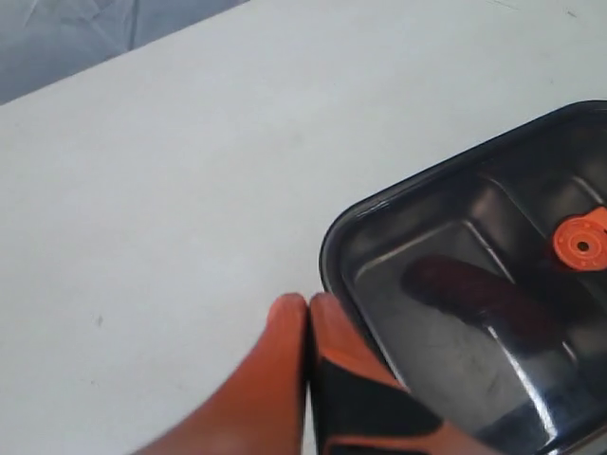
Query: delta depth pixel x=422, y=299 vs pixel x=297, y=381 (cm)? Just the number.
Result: 22
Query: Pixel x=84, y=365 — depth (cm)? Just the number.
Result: 30
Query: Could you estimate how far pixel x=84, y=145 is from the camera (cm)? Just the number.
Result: 38
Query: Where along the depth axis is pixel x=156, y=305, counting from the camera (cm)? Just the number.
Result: 31
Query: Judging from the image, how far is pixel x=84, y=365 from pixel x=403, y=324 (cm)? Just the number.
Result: 20
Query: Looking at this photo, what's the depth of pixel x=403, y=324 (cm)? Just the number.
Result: 30
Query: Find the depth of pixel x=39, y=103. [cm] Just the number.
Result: 40
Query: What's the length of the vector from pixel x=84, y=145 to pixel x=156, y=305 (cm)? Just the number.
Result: 15
